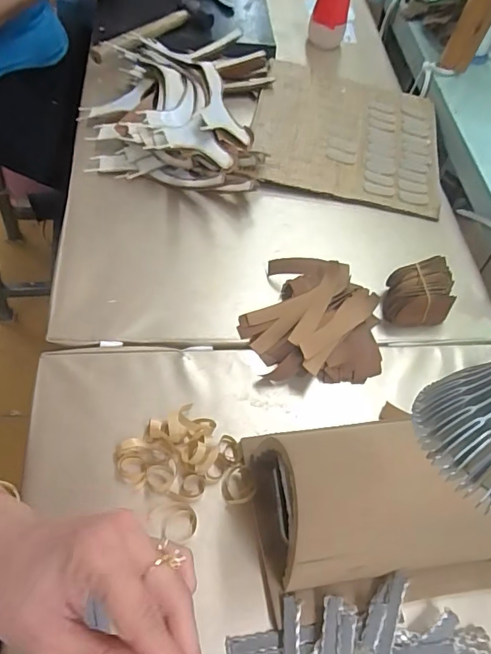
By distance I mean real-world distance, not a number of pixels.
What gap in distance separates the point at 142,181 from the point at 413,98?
475mm

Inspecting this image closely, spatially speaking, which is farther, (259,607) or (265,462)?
(265,462)

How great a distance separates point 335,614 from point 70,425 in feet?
0.913

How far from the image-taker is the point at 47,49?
849mm

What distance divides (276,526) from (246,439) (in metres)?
0.083

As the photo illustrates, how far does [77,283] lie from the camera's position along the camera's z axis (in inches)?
20.46

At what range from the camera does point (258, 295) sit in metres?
0.542

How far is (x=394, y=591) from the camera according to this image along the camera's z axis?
341mm

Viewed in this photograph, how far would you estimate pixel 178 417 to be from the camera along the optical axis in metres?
0.410

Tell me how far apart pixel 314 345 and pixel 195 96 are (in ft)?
1.299

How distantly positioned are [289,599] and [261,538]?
0.175 ft

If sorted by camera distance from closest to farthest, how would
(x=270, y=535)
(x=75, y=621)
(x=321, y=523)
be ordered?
1. (x=75, y=621)
2. (x=321, y=523)
3. (x=270, y=535)

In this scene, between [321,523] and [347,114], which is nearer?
[321,523]

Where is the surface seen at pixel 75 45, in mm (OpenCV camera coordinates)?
(-359, -587, 1038)

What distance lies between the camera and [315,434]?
0.371m

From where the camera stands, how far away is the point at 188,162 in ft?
1.947

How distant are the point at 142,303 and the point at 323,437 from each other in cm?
25.1

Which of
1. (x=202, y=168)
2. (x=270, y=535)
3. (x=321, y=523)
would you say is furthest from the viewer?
(x=202, y=168)

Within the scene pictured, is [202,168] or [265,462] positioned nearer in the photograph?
[265,462]

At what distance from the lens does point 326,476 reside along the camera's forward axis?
0.349 metres

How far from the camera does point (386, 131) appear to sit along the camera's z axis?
72.9cm

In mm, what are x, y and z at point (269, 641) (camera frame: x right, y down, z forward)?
(18, 242, 330)

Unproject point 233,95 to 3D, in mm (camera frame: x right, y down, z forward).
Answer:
(-18, -339, 724)
